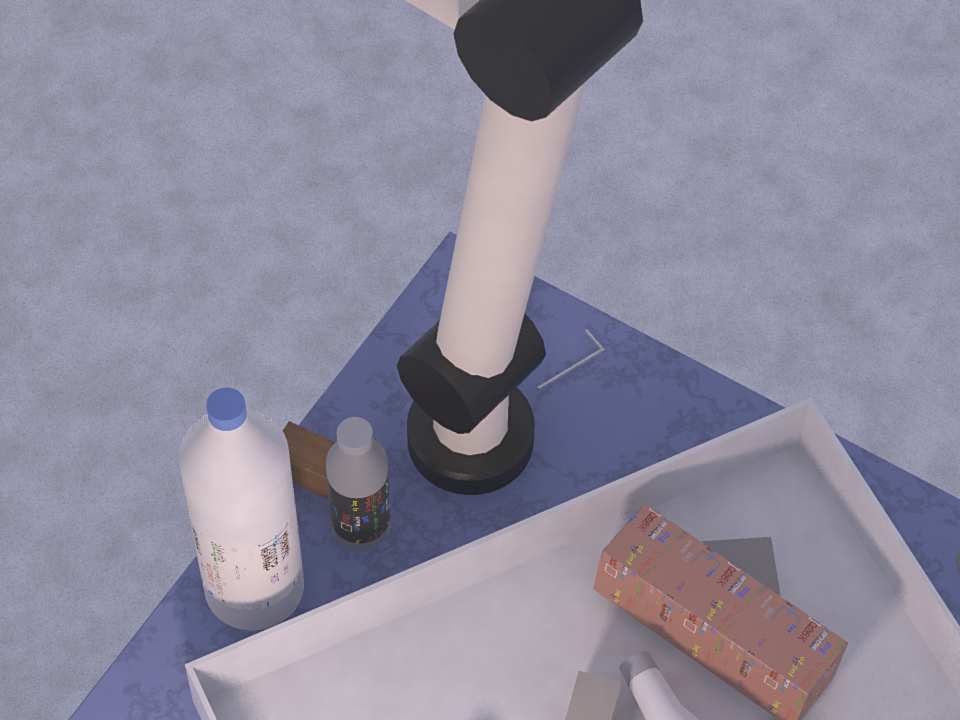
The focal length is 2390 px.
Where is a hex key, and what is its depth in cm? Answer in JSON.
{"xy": [577, 364], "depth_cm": 223.1}
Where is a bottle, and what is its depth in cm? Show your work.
Pixel: (358, 487)
Edges: (328, 485), (388, 482)
Apparent size = sqrt((388 - 328)^2 + (485 - 482)^2) = 60 px
Physical size ≈ 5.1 cm
Depth = focal length * physical size / apparent size = 2390 * 5.1 / 60 = 203.2 cm
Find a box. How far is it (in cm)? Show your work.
Pixel: (718, 615)
Edges: (610, 541), (824, 688)
Apparent size = sqrt((824 - 610)^2 + (688 - 541)^2) = 260 px
Physical size ≈ 21.8 cm
Depth = focal length * physical size / apparent size = 2390 * 21.8 / 260 = 200.4 cm
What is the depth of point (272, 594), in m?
2.040
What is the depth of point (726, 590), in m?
2.028
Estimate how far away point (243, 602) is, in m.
2.041
